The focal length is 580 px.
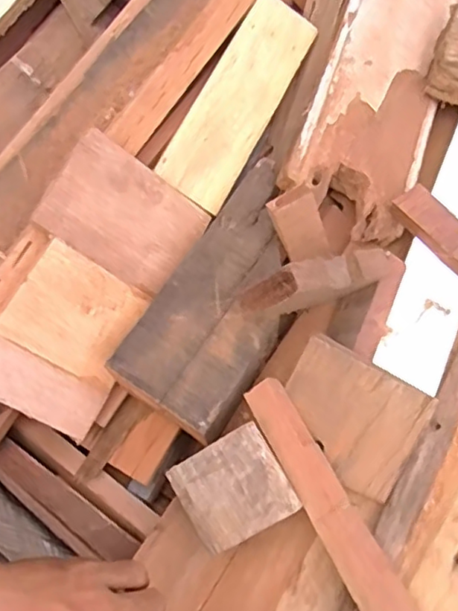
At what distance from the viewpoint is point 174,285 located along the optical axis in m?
0.529

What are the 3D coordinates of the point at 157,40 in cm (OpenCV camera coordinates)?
(-7.8, -28.9, 62.2)

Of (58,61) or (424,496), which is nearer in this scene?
(424,496)

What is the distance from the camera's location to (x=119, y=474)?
0.546 metres

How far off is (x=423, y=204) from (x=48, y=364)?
1.230ft

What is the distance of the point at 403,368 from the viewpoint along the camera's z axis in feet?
1.673

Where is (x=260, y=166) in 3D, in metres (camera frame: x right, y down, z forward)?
(0.031, -0.140, 0.579)

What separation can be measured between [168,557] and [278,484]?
0.430 ft

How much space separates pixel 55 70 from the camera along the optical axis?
705 millimetres

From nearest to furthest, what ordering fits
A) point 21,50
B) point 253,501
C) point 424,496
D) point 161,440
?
1. point 253,501
2. point 424,496
3. point 161,440
4. point 21,50

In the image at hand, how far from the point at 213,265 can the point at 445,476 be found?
267 millimetres

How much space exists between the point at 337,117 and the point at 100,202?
0.248 metres

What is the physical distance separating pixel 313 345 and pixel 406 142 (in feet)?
0.860

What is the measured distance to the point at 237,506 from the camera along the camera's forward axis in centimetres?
42.8

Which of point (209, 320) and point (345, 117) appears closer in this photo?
point (209, 320)

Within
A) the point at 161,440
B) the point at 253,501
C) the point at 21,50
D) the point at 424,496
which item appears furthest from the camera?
the point at 21,50

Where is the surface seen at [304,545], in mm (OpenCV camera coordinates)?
(61, 194, 474)

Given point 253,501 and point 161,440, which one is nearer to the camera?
point 253,501

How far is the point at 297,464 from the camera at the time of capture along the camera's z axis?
451mm

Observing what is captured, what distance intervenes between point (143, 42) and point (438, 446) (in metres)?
0.500

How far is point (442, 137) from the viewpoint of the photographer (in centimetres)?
61.9

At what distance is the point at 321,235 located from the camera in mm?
538

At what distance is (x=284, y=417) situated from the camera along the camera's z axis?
18.27 inches
